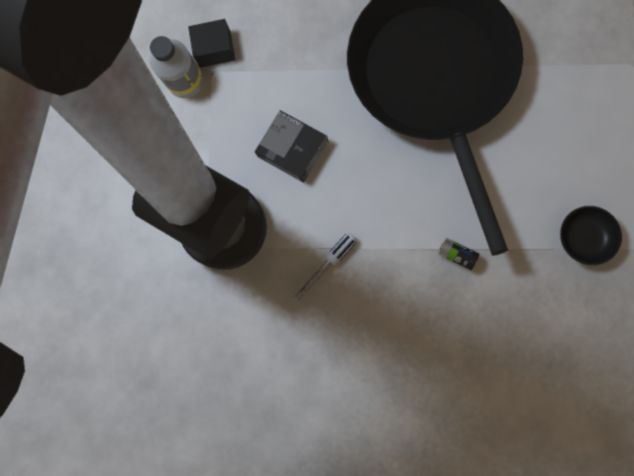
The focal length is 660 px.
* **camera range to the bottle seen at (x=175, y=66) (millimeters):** 886
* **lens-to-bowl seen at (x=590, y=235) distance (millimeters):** 894
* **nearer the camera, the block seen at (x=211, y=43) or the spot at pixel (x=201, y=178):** spot at pixel (x=201, y=178)
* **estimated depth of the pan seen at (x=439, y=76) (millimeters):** 943
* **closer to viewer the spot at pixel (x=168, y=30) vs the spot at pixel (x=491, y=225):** spot at pixel (x=491, y=225)
